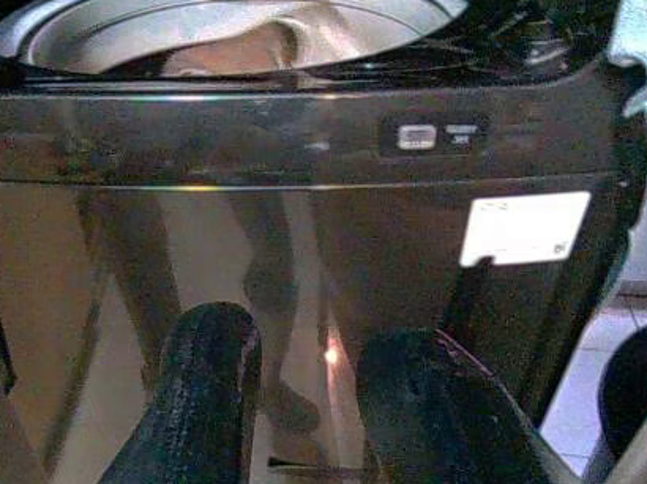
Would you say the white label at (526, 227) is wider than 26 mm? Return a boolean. true
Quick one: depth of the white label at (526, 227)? 31.5 cm
